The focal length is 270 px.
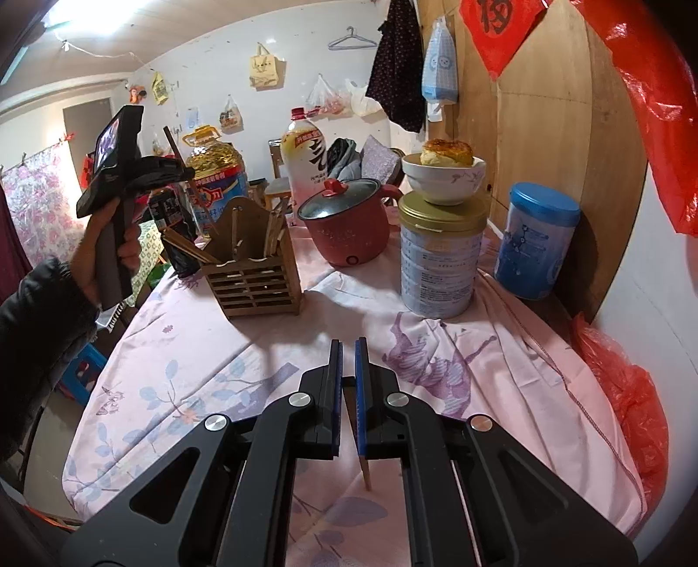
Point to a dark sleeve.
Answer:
(39, 314)

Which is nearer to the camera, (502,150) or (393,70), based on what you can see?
(502,150)

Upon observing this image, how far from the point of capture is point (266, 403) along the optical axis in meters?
0.32

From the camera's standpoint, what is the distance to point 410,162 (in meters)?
0.34

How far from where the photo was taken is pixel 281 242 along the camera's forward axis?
381 mm

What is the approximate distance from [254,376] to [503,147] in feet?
2.38

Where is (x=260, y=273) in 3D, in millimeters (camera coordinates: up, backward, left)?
(9, -398, 137)

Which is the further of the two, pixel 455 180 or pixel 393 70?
pixel 393 70

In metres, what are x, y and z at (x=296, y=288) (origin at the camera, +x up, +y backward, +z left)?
(-0.016, -0.456, 0.091)

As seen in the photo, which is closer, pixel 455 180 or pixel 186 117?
pixel 455 180

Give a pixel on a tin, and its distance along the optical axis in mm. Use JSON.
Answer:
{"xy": [441, 257], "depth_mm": 346}

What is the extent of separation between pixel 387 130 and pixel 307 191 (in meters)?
2.09

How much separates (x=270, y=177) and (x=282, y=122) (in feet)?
1.89

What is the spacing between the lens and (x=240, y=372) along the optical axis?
36.1 centimetres

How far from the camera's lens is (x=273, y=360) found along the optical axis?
0.38 metres

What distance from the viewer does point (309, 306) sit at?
46.2 cm

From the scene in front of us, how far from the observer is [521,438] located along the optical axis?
8.62 inches

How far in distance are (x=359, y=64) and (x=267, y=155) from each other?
1258 millimetres

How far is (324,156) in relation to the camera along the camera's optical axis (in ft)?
1.89
